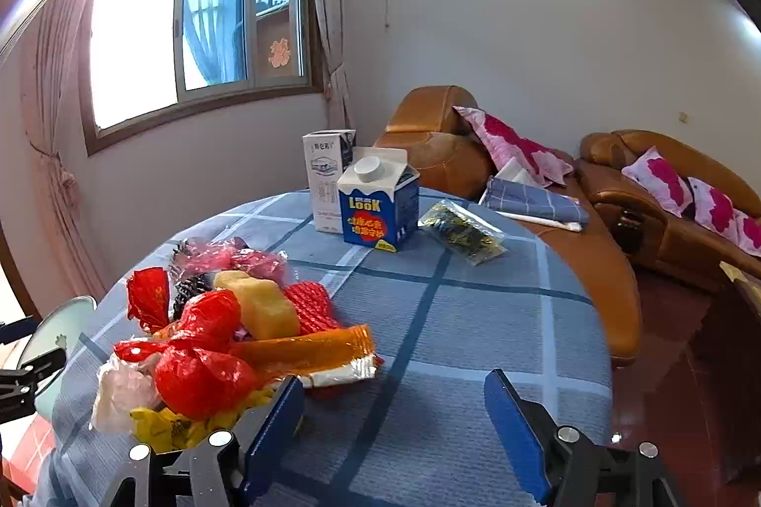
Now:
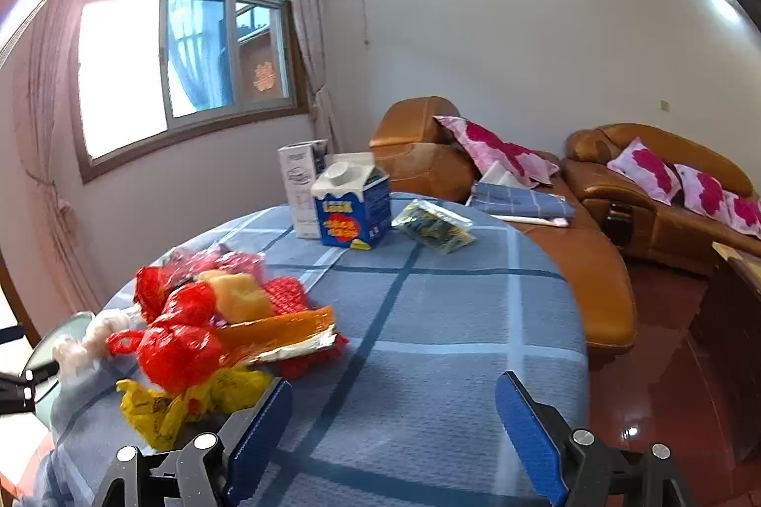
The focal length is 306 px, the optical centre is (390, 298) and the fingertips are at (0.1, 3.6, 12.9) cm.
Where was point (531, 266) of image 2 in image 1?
[562, 287]
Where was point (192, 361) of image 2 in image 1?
[221, 393]
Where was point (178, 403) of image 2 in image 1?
[202, 430]
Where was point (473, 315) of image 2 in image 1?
[507, 339]
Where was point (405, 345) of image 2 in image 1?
[440, 368]
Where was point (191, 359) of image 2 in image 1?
[220, 391]
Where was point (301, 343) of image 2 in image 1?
[338, 370]
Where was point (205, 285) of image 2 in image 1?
[228, 294]
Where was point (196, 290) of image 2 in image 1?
[219, 300]
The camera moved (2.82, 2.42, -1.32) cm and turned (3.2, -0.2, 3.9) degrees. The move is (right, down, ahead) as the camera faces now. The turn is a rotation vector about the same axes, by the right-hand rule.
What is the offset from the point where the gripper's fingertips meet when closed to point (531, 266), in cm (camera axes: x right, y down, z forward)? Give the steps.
Match in image 1: (562, 287)
Lens distortion: too large to triangulate
Estimated depth ~ 27.5 cm
Right of the camera ~ 13.8 cm
Down from the camera ~ -3.2 cm
Offset = (right, down, depth) - fingertips = (13.8, -3.2, 27.5) - (0.1, 3.6, 12.9) = (13.7, -6.8, 14.6) cm
Between the fingers? no
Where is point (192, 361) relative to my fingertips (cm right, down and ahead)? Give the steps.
Match in image 1: (221, 393)
Lens distortion: significant, but it mostly cancels in the depth
Corrected for the turn = (221, 393) rotated by (-3.2, 0.2, -3.9) degrees = (227, 423)
Disparity in y = 423 - 361 = 62 px
Pixels from centre = 423 - 298 = 125 px
Depth = (focal length * move down - pixels from centre * move ahead) / disparity = (306 * 2.42 - 125 * (-1.32)) / 62 = (740.52 - (-165)) / 62 = 905.52 / 62 = 14.6 cm
Right of the camera ~ -11.4 cm
Down from the camera ~ 3.7 cm
Offset = (right, down, depth) - fingertips = (-11.4, 3.7, 14.6) - (0.1, 3.6, 12.9) = (-11.5, 0.1, 1.7) cm
Between the fingers? no
